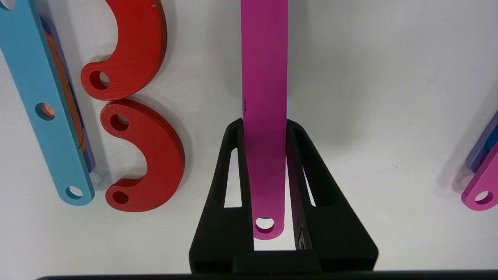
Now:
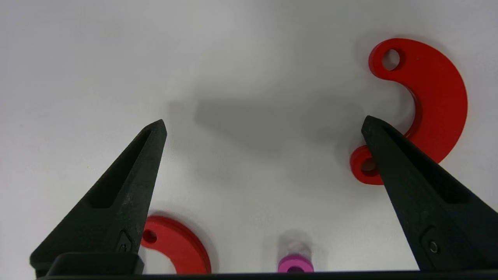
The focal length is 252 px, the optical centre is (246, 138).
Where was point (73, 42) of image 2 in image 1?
out of view
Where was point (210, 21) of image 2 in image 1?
out of view
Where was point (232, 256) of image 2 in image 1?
[188, 0]
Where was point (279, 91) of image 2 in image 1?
out of view
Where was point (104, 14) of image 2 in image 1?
out of view
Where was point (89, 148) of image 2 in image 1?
out of view
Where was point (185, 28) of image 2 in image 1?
out of view
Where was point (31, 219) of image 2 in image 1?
out of view
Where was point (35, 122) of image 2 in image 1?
out of view
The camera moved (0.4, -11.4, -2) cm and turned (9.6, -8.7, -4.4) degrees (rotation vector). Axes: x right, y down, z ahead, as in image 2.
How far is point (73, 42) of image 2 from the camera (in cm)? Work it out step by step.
In image 1: out of view, so can't triangulate
Depth by eye ~ 13.5 cm
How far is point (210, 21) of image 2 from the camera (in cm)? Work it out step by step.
In image 1: out of view, so can't triangulate
Depth by eye ~ 11.8 cm
